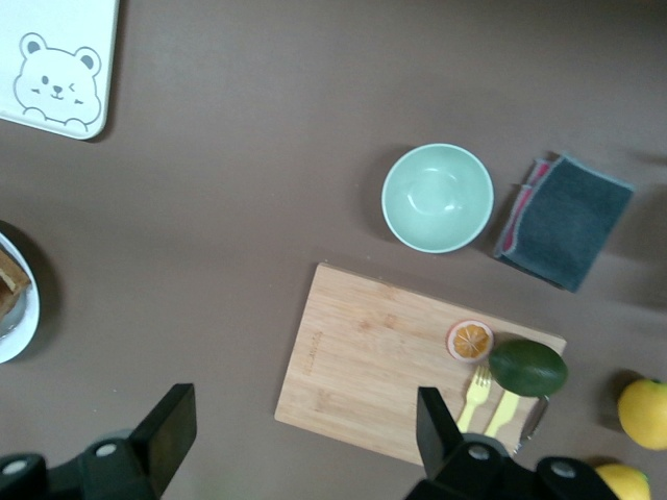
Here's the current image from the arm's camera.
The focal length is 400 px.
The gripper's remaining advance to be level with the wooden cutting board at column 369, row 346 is 35.4cm.
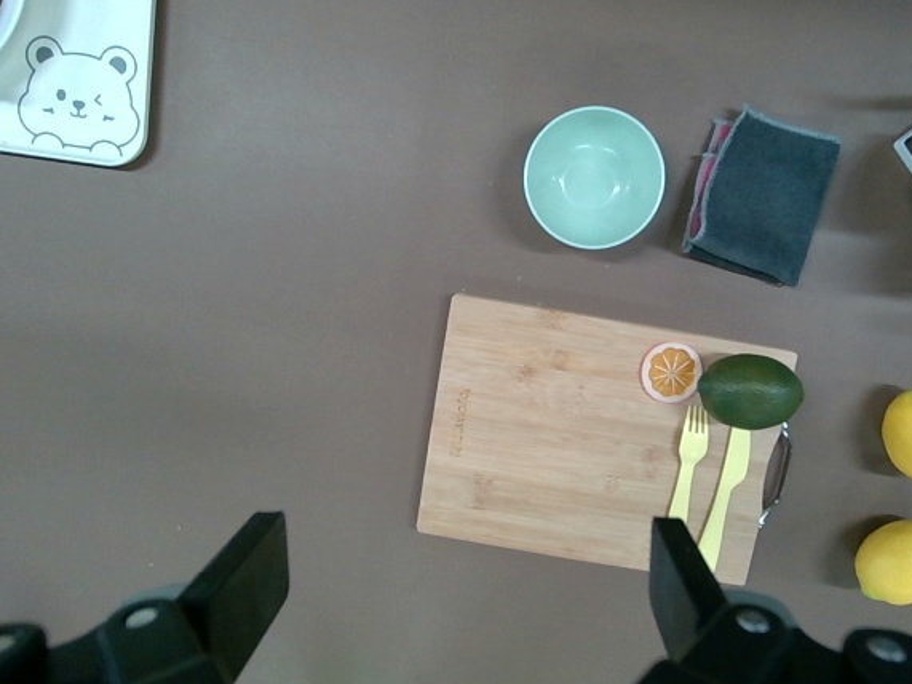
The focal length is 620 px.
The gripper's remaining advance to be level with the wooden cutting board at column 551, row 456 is 41.4cm.
